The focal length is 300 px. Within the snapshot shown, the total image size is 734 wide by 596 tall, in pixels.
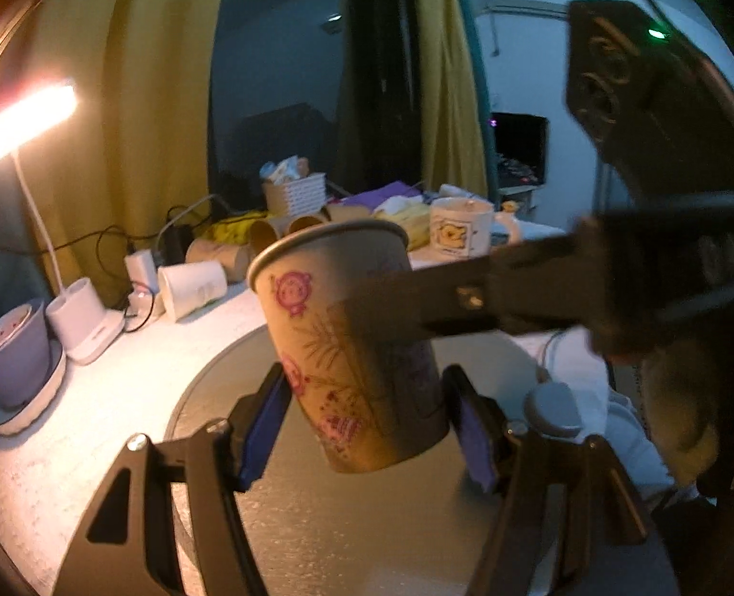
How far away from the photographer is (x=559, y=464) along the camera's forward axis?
61 millimetres

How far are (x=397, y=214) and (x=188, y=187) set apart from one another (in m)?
0.358

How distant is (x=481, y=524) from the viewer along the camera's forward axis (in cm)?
11.9

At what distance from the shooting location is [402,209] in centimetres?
47.9

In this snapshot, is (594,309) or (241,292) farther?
(241,292)

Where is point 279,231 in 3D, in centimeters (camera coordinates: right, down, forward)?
(-14.0, -10.6, 45.0)

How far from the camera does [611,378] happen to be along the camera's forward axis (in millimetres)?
200

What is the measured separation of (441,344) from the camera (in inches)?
10.49

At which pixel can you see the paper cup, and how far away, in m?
(353, 351), 0.088 m

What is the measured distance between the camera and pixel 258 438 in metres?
0.077

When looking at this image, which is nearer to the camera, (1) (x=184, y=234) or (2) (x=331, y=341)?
(2) (x=331, y=341)

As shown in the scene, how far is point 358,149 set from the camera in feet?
3.765

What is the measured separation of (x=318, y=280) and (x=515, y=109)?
7.520 ft

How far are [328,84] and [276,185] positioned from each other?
71.9 centimetres

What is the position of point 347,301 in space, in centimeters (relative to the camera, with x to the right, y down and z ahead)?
(-0.6, 0.1, 8.7)

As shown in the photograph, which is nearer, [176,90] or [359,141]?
[176,90]

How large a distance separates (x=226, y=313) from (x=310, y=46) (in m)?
0.994

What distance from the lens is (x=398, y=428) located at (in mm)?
88
